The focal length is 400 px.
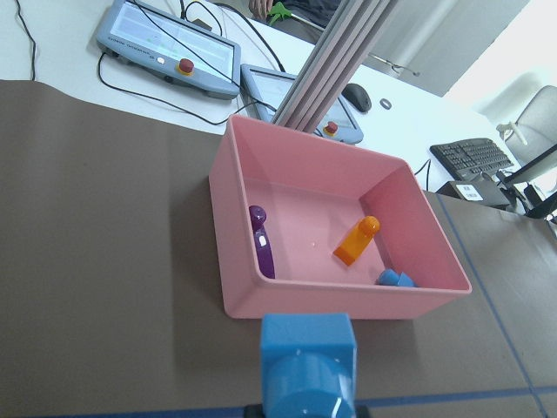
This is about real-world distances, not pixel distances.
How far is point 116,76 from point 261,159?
0.397m

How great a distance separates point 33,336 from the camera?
361mm

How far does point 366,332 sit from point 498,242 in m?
0.490

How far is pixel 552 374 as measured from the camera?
0.678 metres

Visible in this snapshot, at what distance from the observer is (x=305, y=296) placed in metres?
0.435

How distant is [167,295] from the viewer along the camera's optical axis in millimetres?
444

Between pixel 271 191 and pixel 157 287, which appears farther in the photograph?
pixel 271 191

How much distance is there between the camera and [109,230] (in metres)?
0.460

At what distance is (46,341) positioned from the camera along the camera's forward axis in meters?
0.363

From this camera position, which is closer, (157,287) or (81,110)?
(157,287)

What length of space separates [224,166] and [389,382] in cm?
34.3

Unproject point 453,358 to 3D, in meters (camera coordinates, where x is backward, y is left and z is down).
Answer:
(-0.591, -0.256, 0.215)

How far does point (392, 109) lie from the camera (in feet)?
4.357

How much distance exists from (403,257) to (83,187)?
467 mm

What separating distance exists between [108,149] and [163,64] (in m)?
0.370

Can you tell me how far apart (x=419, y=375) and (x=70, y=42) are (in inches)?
33.28

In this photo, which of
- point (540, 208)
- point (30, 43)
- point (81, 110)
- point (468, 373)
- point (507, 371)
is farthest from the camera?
point (540, 208)

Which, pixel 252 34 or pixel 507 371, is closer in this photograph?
pixel 507 371

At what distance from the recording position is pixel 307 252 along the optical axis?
57.9 centimetres

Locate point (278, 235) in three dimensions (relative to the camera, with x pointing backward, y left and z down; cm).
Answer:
(-57.4, 0.0, 3.4)

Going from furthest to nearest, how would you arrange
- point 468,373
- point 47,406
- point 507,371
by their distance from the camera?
point 507,371 → point 468,373 → point 47,406

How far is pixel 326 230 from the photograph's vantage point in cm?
62.9

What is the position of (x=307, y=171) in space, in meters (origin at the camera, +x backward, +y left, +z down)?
(-0.636, -0.045, -0.062)
